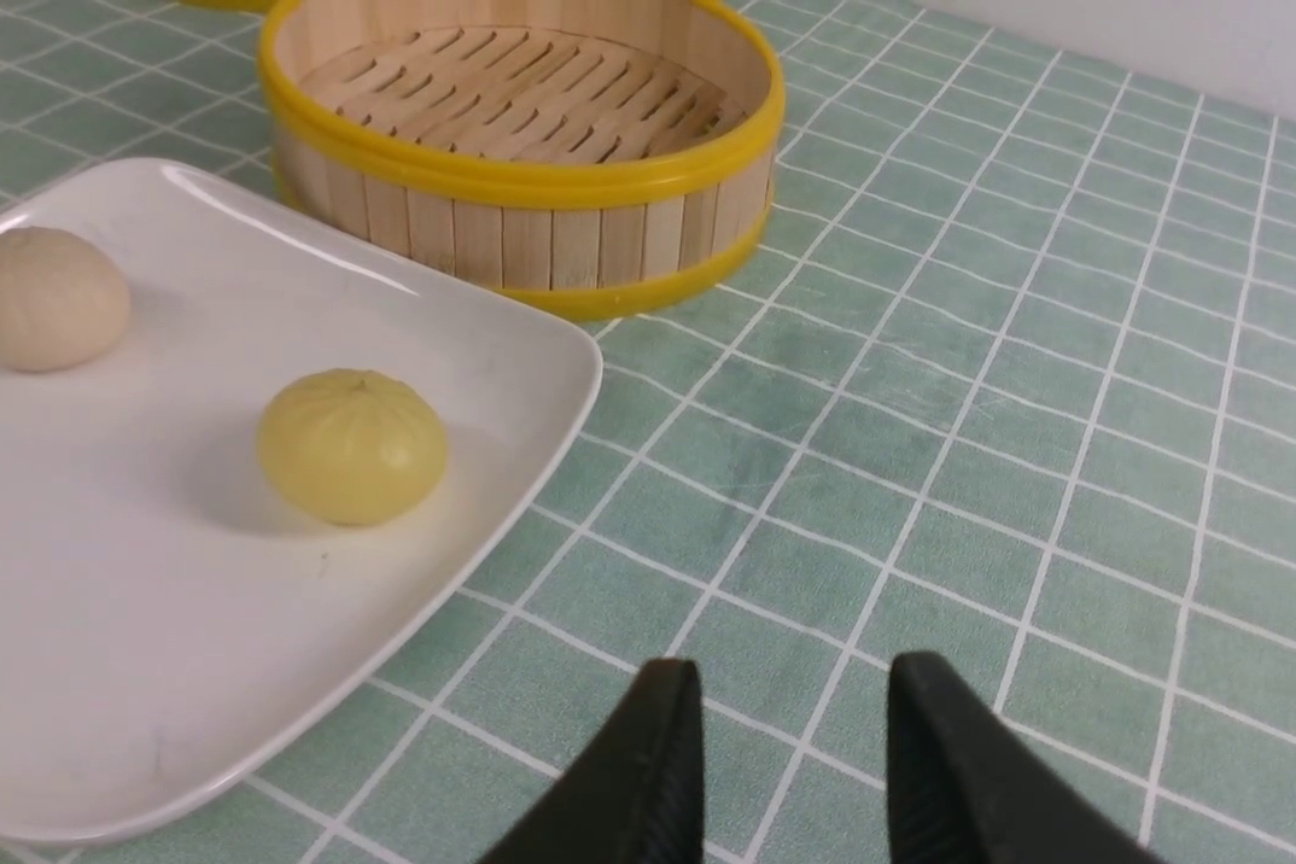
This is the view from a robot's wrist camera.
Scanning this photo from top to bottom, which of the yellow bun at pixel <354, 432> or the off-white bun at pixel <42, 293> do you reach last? the yellow bun
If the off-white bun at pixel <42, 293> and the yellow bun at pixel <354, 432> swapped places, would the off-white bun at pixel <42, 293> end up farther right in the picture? yes
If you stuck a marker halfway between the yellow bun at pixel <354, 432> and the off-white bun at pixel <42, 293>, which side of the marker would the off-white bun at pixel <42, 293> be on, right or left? left
